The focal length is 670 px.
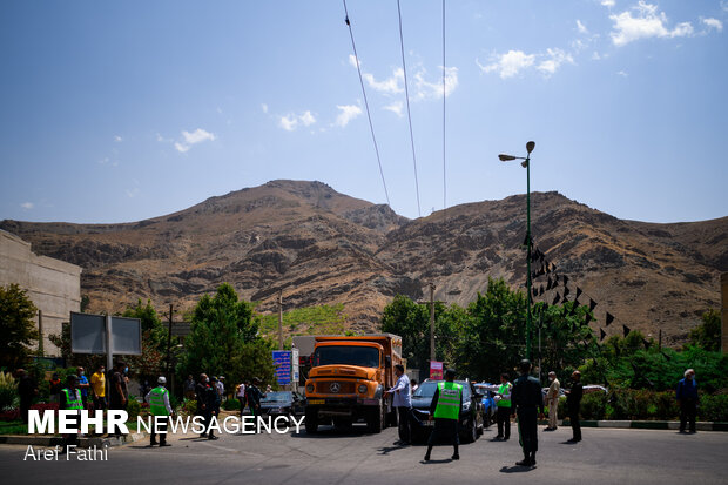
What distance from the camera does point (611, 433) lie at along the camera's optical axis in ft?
62.2

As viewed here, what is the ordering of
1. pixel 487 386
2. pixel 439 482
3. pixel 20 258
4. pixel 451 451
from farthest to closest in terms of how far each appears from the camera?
pixel 20 258 > pixel 487 386 > pixel 451 451 > pixel 439 482

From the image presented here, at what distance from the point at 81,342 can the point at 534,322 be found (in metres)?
50.0

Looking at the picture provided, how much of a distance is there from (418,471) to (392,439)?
648 centimetres

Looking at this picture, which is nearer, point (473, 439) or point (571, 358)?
point (473, 439)

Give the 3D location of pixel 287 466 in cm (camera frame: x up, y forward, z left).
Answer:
(-386, 1162, 133)

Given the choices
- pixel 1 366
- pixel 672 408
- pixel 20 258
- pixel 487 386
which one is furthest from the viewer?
pixel 20 258

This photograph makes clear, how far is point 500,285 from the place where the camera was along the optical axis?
2803 inches

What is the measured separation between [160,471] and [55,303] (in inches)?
2855

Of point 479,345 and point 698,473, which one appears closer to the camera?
point 698,473

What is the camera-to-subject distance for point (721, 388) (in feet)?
77.4

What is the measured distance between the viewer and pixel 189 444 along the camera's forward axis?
1655 centimetres

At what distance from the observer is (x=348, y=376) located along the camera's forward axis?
18.9 m

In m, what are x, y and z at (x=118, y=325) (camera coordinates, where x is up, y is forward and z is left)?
(-2.15, 17.42, 6.36)

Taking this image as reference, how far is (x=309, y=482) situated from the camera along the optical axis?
959 centimetres

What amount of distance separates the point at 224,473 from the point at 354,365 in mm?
9128

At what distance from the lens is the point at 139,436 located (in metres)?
18.1

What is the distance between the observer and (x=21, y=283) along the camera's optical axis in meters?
69.2

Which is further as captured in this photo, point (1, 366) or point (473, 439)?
point (1, 366)

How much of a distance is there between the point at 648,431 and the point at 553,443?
5406 millimetres

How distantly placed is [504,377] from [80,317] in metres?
10.9

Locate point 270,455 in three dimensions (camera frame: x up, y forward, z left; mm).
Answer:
(-4345, 13781, 1908)

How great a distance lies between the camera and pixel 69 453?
14.0 meters
